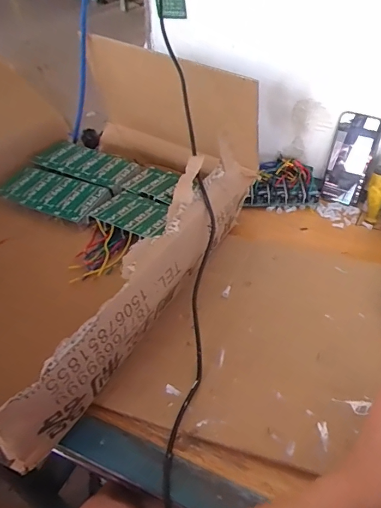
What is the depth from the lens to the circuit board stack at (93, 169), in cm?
68.3
